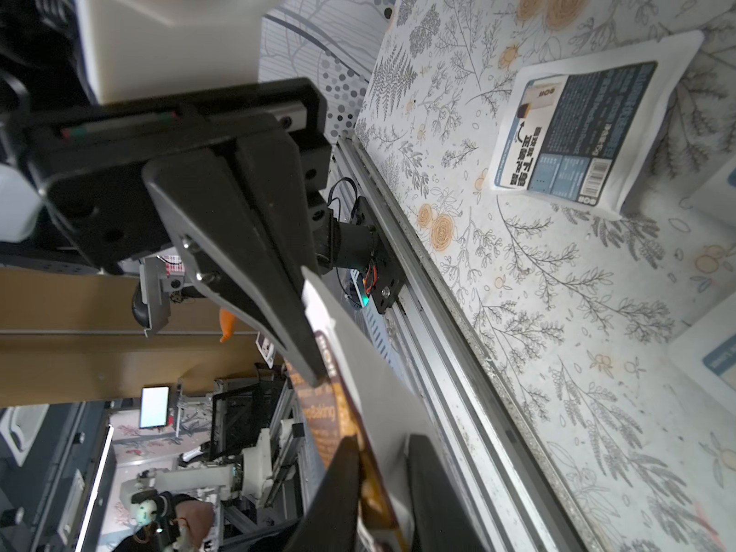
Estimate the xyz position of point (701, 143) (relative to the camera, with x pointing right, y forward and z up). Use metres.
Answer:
(0.179, 0.156, 0.066)

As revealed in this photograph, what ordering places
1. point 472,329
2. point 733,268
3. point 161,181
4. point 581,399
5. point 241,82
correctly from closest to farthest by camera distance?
point 161,181 < point 241,82 < point 733,268 < point 581,399 < point 472,329

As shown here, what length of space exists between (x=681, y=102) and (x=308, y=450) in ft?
2.47

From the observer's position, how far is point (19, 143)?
0.296 ft

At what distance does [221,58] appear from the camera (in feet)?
0.34

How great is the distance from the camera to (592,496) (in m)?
0.19

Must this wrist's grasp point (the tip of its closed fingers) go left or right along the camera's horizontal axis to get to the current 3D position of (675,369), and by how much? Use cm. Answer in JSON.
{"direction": "right", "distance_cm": 16.1}

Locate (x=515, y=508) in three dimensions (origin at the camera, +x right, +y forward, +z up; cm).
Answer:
(11.6, 23.4, -16.8)

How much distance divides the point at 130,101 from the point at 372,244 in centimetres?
35.6

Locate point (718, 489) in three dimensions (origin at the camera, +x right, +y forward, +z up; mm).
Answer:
(170, 140, -97)

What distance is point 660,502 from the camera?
0.16 meters

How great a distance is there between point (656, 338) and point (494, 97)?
0.764 feet

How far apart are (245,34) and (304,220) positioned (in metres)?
0.06

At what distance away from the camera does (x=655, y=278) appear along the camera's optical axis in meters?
0.17

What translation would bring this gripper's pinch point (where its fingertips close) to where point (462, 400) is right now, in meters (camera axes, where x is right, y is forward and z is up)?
(0.086, 0.198, -0.061)

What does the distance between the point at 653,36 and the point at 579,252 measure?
0.13 metres

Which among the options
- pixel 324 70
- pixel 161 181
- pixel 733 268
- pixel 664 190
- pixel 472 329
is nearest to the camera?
pixel 161 181

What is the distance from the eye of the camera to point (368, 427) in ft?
0.27

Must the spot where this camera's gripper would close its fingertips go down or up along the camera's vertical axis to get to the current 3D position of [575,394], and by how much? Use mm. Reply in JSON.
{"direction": "down", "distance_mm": 25}

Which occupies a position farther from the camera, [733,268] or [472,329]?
[472,329]

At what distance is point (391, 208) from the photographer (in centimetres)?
44.9

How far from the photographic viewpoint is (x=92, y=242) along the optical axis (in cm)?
11.1

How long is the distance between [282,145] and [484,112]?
26.0cm

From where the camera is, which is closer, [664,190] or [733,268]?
[733,268]

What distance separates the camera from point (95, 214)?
0.10 m

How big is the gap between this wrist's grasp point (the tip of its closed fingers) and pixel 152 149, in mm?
111

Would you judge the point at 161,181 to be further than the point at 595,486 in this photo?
No
